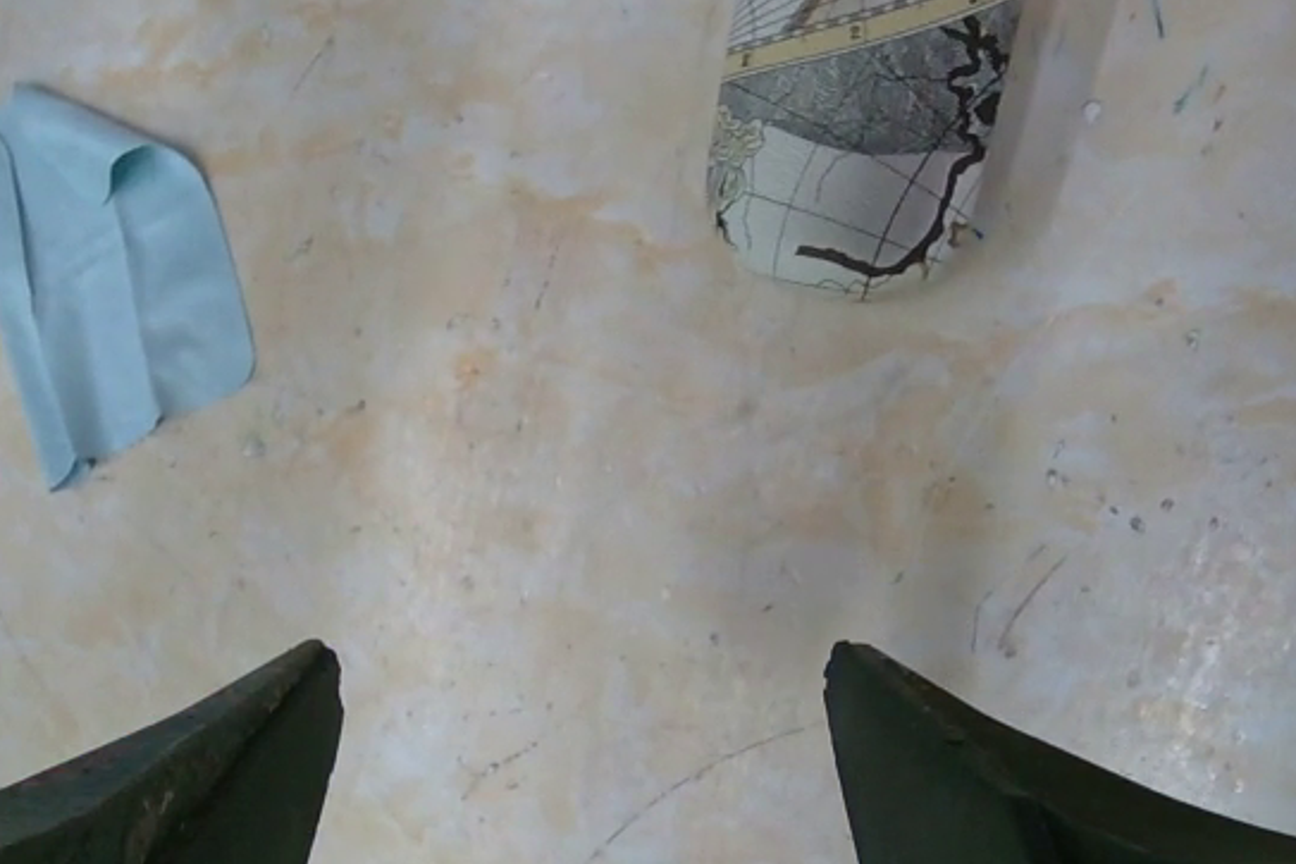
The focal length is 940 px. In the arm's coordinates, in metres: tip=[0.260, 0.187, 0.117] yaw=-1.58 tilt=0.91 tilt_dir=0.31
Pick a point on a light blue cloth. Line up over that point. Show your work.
Light blue cloth: at (91, 220)
Spot straight below the gripper: (744, 601)
Offset right in the picture ≈ -0.229 m
Offset up in the picture ≈ 0.122 m
Picture right, in the arm's axes = (cos(yaw), sin(yaw)) = (cos(-1.58), sin(-1.58)) = (-0.009, -1.000)
Picture up, in the arm's axes = (-sin(yaw), cos(yaw)) = (1.000, -0.009)
Move = offset right * picture right + offset up * picture up = -0.229 * (-0.009, -1.000) + 0.122 * (1.000, -0.009) = (0.124, 0.228) m
New position = tip + move = (0.260, 0.187) + (0.124, 0.228) = (0.384, 0.415) m
Distance to move = sqrt(0.124^2 + 0.228^2) = 0.260 m
Already lined up (within 0.02 m)? 0.260 >= 0.02, so no
